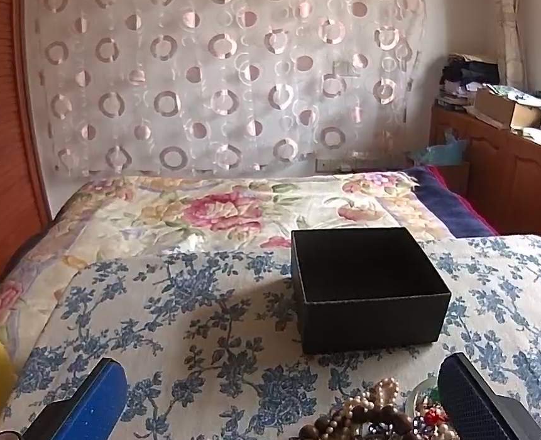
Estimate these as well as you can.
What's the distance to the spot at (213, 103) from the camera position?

about 210.1 centimetres

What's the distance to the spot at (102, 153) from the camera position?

about 211.7 centimetres

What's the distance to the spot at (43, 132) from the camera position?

about 199.9 centimetres

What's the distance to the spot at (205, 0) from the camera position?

about 185.9 centimetres

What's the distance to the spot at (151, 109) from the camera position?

about 206.2 centimetres

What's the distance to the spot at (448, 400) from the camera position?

about 9.7 centimetres

